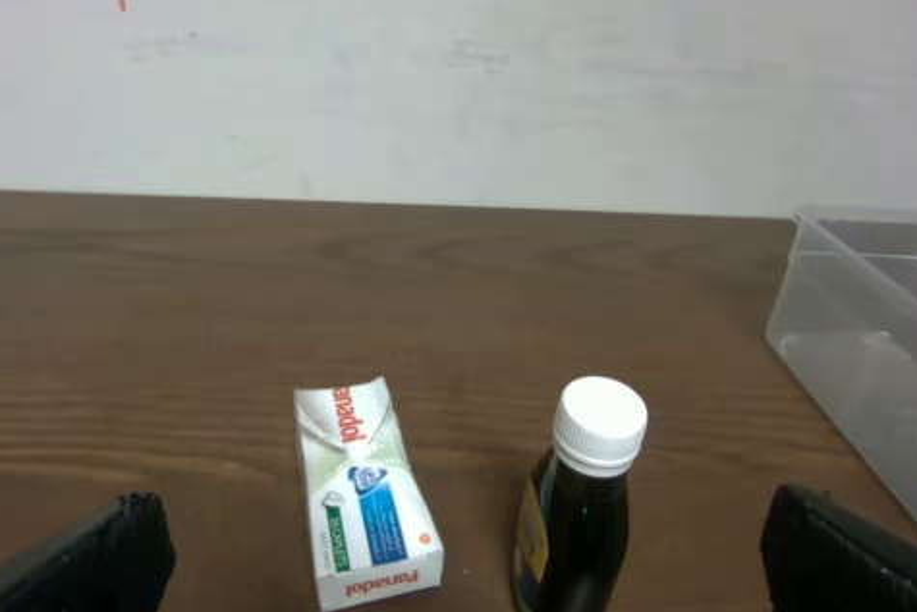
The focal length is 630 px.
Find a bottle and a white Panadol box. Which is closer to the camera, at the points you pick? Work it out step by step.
Bottle: at (570, 545), depth: about 22.0 cm
White Panadol box: at (377, 549), depth: about 24.8 cm
Comparison: 22.0 < 24.8
Closer to the camera: bottle
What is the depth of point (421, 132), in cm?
57.9
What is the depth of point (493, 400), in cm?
37.8
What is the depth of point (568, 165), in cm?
60.6
